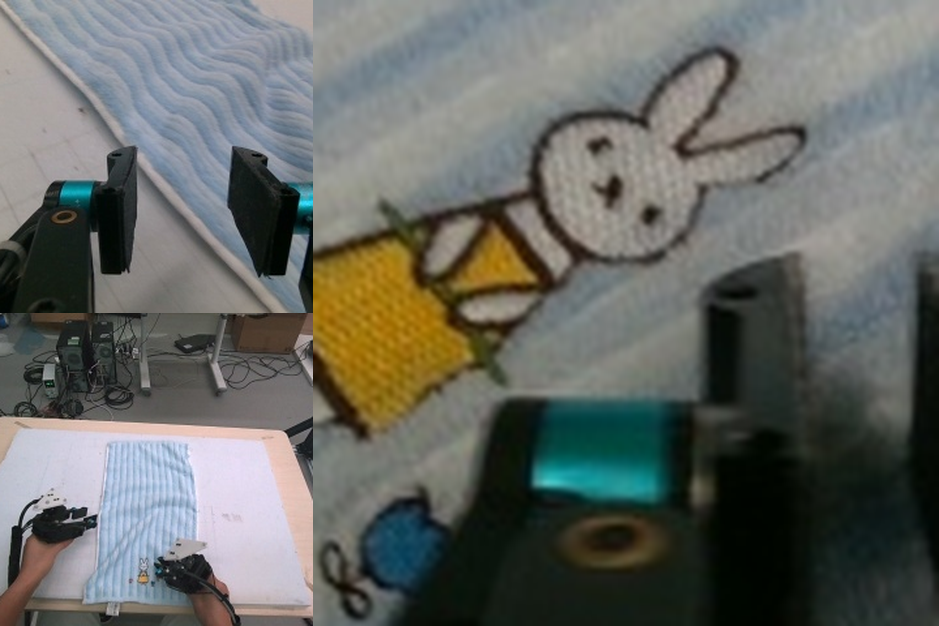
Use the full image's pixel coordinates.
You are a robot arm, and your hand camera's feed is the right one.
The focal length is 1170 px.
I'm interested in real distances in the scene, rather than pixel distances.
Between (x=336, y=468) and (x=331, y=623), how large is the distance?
0.022 meters

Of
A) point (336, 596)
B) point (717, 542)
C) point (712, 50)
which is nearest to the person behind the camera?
point (717, 542)

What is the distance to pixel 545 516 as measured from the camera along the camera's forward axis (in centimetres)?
7.5

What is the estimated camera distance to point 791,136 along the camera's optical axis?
164 mm

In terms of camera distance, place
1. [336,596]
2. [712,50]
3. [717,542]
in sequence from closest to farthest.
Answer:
[717,542], [336,596], [712,50]

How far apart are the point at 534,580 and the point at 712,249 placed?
0.315 feet

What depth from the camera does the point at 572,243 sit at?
0.162 m

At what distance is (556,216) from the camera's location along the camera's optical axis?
0.164 m

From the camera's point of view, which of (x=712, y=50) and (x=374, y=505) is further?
(x=712, y=50)

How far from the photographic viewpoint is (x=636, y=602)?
6.6cm

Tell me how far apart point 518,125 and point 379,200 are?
2.2 centimetres

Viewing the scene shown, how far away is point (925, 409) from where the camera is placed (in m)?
0.110

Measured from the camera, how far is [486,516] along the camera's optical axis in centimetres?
8.2

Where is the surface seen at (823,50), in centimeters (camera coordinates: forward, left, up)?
(16.7, -2.9, 3.8)

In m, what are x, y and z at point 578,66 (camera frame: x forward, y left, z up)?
(0.172, 0.007, 0.036)

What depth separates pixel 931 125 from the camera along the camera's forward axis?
160 millimetres

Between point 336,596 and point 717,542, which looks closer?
point 717,542

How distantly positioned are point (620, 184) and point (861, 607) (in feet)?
0.242

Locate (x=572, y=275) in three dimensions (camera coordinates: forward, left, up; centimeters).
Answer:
(15.8, 0.7, 0.5)

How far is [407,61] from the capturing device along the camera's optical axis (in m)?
0.177

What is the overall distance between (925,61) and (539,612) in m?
0.121

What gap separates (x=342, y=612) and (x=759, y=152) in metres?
0.082

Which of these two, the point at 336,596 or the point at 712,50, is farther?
the point at 712,50
